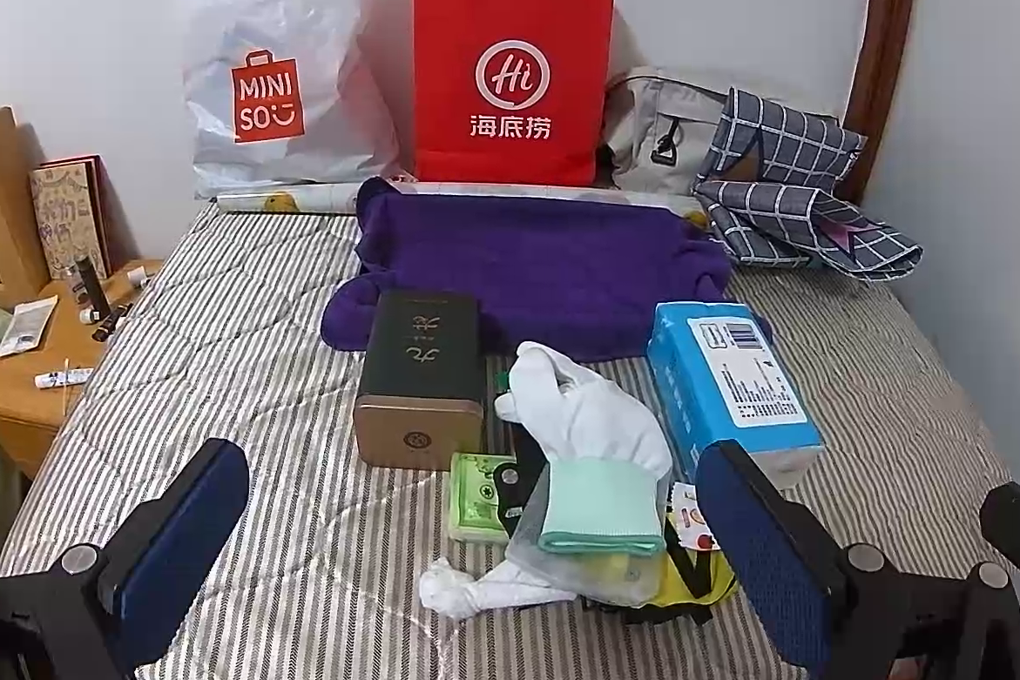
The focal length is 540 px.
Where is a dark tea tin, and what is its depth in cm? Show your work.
Pixel: (422, 374)
Edges: (361, 375), (484, 386)
Size in the image = √((484 − 361)² + (386 − 375)²) = 123 px
Real size ≈ 7.9 cm
Depth = focal length × real size / size in the image = 540 × 7.9 / 123 = 34.7 cm
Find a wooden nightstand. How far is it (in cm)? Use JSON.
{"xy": [18, 397], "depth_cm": 54.6}
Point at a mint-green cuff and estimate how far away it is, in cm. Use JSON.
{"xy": [604, 504], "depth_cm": 28.6}
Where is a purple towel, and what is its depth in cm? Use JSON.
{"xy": [536, 261], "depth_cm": 55.0}
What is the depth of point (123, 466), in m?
0.32
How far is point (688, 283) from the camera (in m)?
0.51
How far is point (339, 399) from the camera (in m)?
0.40
